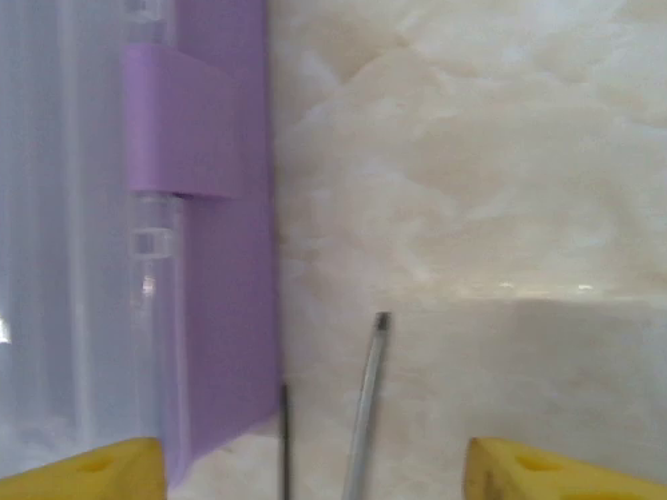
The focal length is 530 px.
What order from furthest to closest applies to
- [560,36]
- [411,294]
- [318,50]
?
1. [318,50]
2. [411,294]
3. [560,36]

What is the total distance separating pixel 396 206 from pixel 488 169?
39 millimetres

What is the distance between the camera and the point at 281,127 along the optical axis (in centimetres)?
24.3

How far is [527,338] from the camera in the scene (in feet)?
0.620

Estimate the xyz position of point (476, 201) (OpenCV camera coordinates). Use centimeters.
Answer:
(5.3, -1.8, 19.8)

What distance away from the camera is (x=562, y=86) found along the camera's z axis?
18.3cm

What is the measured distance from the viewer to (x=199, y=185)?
0.185 metres

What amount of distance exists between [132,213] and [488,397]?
0.466 ft

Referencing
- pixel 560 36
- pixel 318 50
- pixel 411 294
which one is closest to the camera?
pixel 560 36

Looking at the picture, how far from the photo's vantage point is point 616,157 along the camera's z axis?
17.5cm

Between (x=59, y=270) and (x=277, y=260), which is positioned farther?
(x=277, y=260)

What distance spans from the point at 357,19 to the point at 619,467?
0.194m

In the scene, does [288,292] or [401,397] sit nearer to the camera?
[401,397]

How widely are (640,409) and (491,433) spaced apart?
5.0 cm

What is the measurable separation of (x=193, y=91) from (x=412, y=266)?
0.105 m

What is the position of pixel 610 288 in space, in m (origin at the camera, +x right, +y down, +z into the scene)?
(0.091, 0.013, 0.176)

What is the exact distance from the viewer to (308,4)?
0.770ft

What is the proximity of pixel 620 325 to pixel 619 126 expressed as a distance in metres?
0.065

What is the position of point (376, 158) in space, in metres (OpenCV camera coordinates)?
(0.017, -0.038, 0.219)

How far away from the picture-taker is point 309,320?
236 mm

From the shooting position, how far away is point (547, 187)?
0.609ft

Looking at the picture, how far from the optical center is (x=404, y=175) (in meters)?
0.213

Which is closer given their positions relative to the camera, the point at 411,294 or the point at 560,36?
the point at 560,36
